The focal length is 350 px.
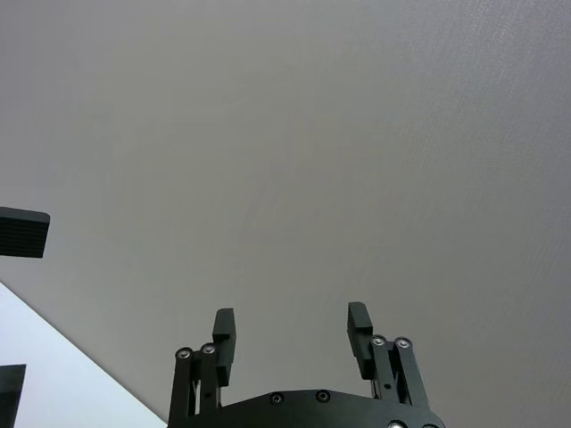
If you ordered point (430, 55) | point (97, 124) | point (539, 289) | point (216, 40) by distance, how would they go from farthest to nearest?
point (97, 124) → point (216, 40) → point (430, 55) → point (539, 289)

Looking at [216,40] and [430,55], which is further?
[216,40]

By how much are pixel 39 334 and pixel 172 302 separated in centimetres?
13.6

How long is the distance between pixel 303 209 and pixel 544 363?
0.581 ft

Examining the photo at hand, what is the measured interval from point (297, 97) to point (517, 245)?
0.605 feet

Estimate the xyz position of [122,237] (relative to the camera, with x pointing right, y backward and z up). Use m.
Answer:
(-0.159, -0.344, -0.023)

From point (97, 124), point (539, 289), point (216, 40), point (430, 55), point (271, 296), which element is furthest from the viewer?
point (97, 124)

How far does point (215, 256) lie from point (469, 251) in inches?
7.61

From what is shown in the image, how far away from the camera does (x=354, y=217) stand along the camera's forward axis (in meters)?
0.254

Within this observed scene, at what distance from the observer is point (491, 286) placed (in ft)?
0.707

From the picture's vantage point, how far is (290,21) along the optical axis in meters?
0.282

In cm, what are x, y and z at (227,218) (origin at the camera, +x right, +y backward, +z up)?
(-4.8, -29.7, -0.4)

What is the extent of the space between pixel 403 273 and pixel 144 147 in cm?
26.0

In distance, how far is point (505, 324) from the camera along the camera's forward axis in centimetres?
21.1

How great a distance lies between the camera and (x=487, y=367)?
213 millimetres

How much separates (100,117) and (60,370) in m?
0.239

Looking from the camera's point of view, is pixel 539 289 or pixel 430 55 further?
pixel 430 55

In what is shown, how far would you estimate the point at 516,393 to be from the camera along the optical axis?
0.206 m

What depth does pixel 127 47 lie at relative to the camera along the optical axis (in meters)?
0.337

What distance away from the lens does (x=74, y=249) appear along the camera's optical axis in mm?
369

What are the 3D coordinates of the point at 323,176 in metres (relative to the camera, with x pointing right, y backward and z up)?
(0.029, -0.265, 0.029)

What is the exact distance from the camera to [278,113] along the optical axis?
0.284 m

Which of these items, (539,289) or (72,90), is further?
(72,90)
